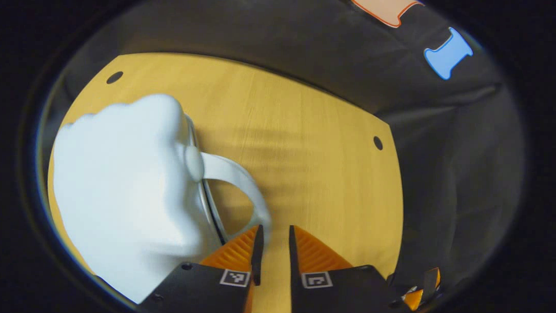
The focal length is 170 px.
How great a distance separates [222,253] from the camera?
0.263ft

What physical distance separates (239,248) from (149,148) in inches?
4.22

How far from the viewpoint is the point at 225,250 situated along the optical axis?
0.085 m

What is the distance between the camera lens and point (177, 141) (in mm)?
122

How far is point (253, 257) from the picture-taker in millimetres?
79

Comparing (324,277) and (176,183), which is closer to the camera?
(324,277)

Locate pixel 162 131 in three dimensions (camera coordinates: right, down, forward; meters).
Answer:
(-0.094, -0.025, 0.108)

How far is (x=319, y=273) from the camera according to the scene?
0.060 m

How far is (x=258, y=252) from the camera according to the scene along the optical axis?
0.087 meters

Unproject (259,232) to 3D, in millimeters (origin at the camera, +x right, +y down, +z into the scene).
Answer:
(-15, 68, 118)

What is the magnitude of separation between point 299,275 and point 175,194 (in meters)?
0.103

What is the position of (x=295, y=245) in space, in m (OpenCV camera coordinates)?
(0.012, 0.072, 0.101)

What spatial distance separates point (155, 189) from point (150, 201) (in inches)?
0.46

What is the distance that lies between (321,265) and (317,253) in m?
0.015

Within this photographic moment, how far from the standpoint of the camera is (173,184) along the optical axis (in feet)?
0.339

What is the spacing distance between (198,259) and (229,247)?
0.122ft

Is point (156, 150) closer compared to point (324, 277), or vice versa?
point (324, 277)

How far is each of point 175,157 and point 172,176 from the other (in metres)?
0.019

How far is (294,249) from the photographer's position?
0.094m

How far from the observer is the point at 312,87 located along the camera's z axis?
1.441 ft
